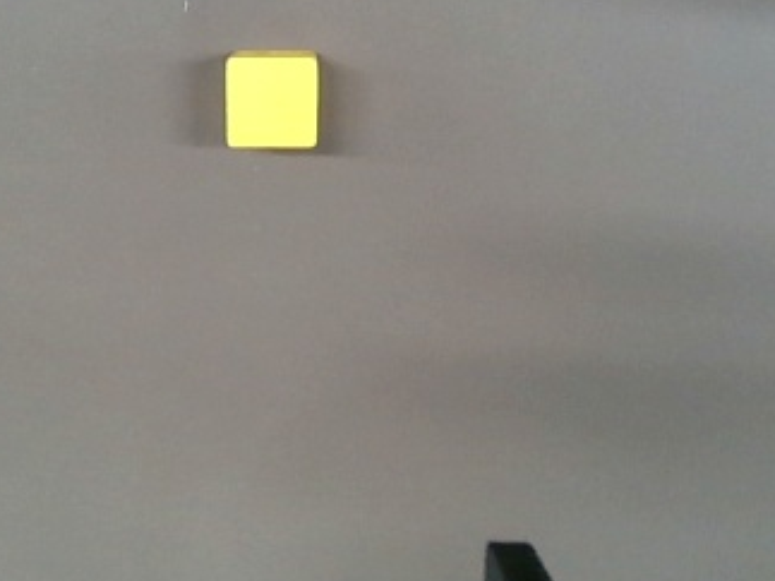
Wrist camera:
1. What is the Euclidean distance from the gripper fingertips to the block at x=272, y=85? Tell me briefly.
The block at x=272, y=85 is 36.1 cm away.
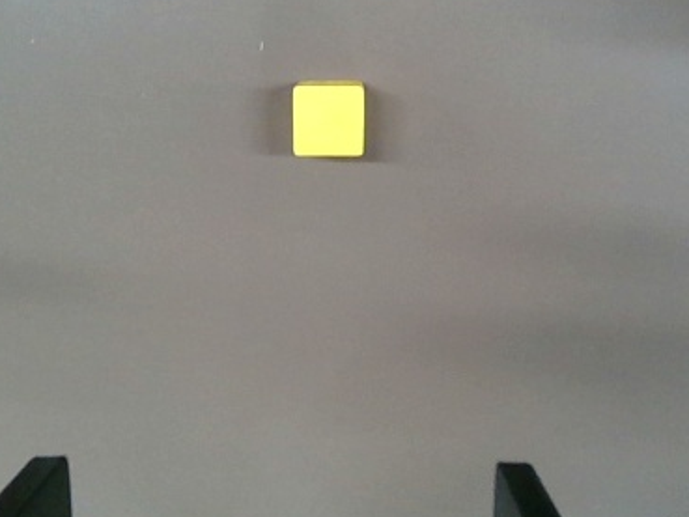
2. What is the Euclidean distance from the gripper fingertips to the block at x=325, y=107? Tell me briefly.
The block at x=325, y=107 is 36.2 cm away.
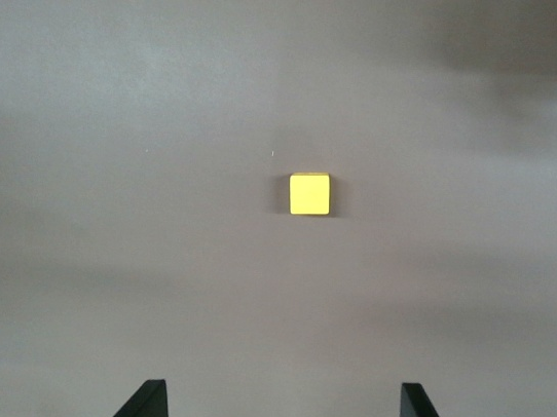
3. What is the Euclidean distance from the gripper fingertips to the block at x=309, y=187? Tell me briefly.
The block at x=309, y=187 is 36.1 cm away.
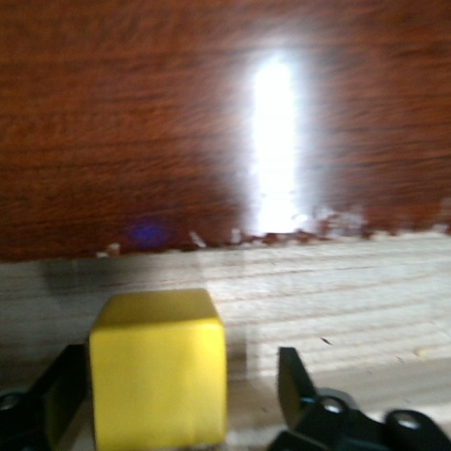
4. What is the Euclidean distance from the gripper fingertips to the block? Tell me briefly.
The block is 4.2 cm away.
